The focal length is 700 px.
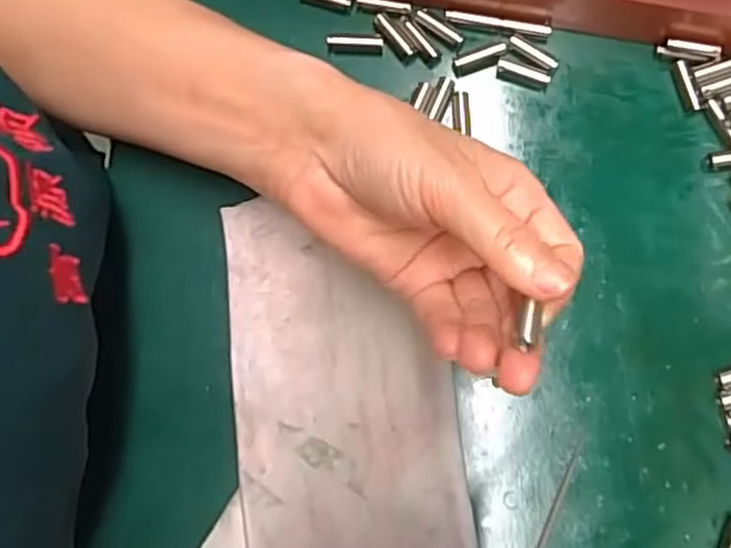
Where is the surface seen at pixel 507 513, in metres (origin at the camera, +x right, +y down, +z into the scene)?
(0.058, 0.093, 0.287)

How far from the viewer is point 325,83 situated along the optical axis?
24.3 cm

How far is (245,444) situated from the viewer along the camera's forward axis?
0.970 feet

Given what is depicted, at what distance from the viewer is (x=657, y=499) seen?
0.28 m

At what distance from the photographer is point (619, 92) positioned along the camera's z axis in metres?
0.30

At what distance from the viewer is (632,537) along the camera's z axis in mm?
279

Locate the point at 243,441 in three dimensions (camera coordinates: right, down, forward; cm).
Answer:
(-4.4, 6.2, 29.6)

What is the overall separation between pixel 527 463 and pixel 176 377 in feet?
0.47

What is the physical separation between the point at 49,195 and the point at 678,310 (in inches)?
9.35

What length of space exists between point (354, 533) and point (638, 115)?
0.21m

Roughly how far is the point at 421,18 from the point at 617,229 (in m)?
0.13

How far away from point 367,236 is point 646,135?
0.14 metres

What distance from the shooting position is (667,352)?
0.934 ft

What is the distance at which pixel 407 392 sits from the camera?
0.29 metres

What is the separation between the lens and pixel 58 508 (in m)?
0.23

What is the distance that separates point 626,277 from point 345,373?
0.409 feet

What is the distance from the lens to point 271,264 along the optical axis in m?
0.30

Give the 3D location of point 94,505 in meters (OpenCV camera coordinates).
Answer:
(-0.099, 0.085, 0.307)
